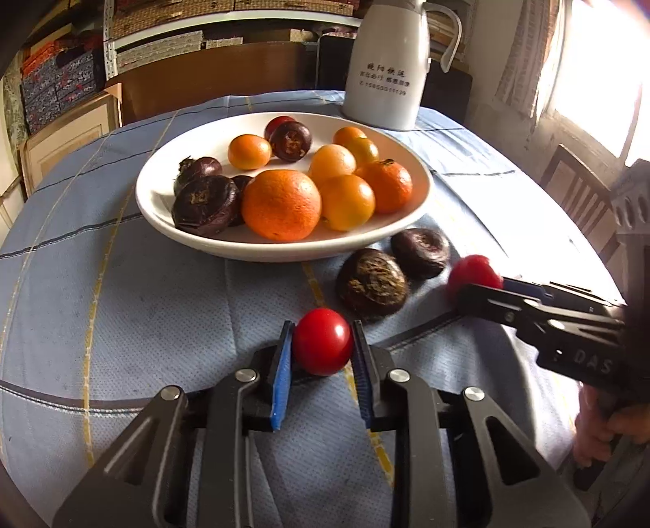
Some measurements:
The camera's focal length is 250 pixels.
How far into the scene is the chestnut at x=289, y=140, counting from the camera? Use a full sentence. The chestnut at x=289, y=140 sits 215 mm from the camera.
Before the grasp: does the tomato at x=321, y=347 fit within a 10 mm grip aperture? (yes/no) no
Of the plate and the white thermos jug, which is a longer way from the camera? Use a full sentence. Comparing the white thermos jug and the plate, the more distant object is the white thermos jug.
